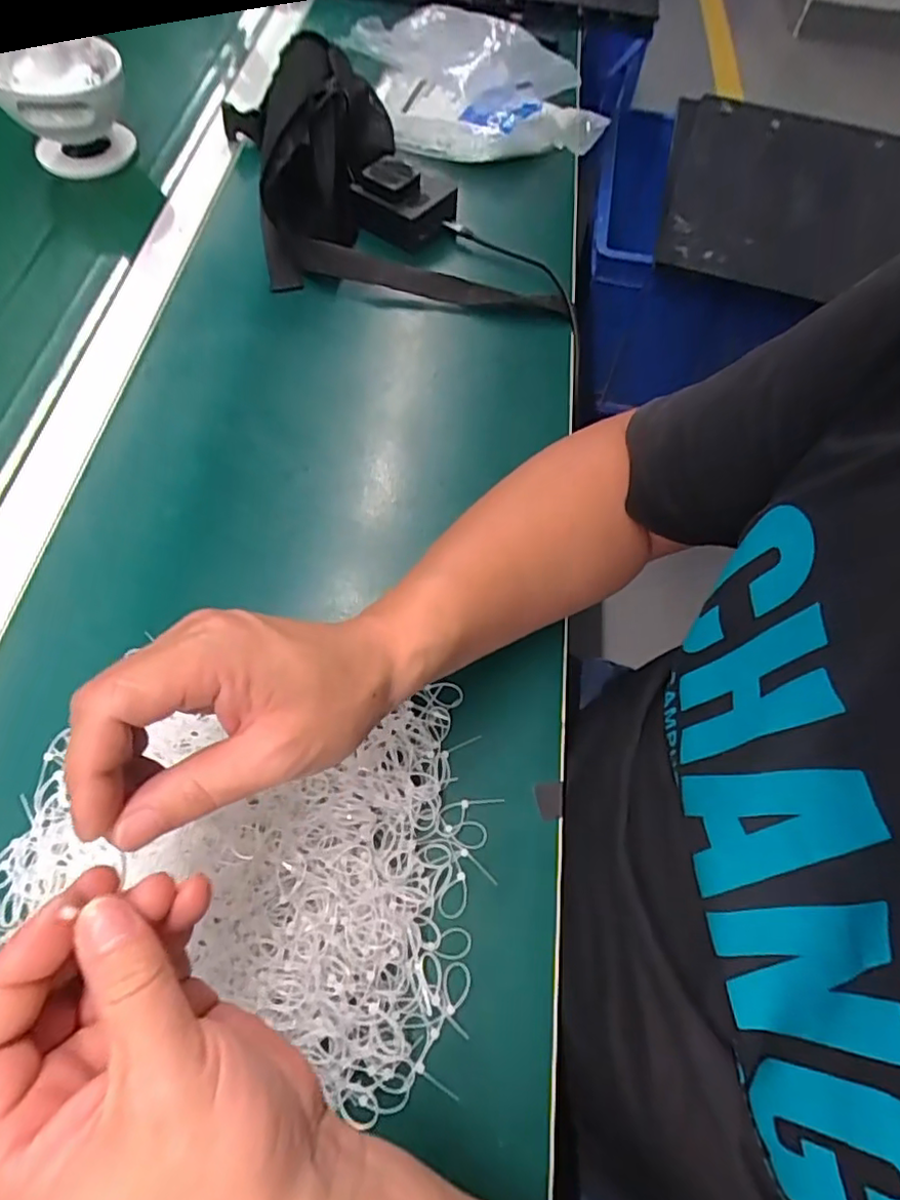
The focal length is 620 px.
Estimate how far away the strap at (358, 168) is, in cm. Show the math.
Opposite edges: (299, 33), (573, 324)
Physical span ≈ 34.8 cm
Span in the image = √((573 − 299)² + (324 − 33)²) = 400 px
Distance = focal length × physical span ÷ span in the image = 620 × 34.8 ÷ 400 = 53.9 cm
